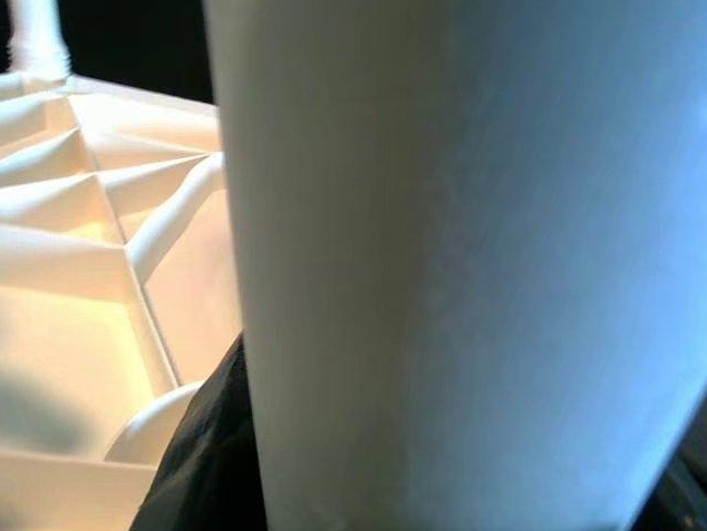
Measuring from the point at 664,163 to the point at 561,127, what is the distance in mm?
12

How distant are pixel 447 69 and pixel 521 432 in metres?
0.043

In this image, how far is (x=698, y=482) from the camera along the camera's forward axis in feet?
0.201

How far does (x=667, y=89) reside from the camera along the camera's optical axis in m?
0.042

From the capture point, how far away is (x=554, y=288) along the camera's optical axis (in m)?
0.049

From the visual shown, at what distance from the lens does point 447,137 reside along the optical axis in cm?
4.4

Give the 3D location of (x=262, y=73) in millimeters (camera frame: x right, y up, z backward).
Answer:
(-9, 20, -46)

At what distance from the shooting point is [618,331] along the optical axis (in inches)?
2.05

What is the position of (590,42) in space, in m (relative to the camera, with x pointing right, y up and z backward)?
(0.022, 0.020, -0.041)

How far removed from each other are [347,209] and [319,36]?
0.057ft

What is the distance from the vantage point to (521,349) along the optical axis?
51mm

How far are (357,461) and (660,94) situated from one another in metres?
0.053

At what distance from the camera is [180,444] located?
0.064m

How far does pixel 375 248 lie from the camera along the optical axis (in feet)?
0.160

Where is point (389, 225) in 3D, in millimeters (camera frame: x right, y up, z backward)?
(4, 4, -48)

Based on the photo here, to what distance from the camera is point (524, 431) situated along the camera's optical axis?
2.17 inches

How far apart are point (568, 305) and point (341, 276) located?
26 millimetres
